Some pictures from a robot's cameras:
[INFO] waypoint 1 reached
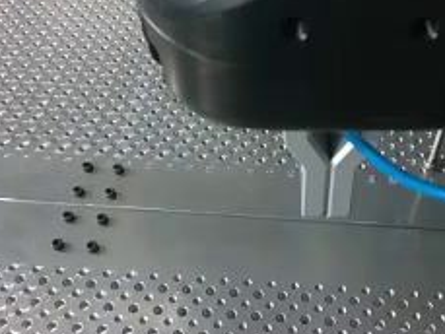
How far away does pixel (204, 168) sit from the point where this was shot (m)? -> 0.585 metres
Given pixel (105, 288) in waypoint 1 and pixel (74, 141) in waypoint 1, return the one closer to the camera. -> pixel (105, 288) in waypoint 1
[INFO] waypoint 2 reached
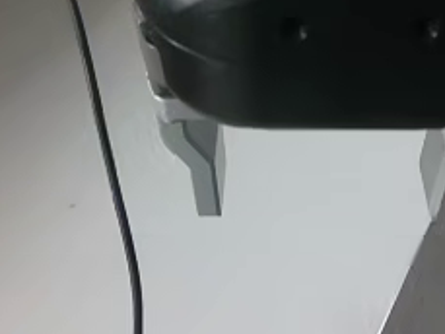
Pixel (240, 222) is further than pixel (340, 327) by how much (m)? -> 0.072 metres
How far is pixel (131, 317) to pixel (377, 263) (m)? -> 0.162 metres
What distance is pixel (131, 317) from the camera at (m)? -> 0.384 metres
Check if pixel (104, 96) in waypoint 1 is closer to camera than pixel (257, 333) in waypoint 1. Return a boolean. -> false
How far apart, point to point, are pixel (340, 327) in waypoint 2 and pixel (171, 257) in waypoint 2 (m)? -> 0.126 metres
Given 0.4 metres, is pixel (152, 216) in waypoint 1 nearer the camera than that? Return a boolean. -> false
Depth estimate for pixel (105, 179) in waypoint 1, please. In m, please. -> 0.582 metres
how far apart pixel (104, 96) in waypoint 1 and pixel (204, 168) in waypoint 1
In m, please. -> 0.156 metres
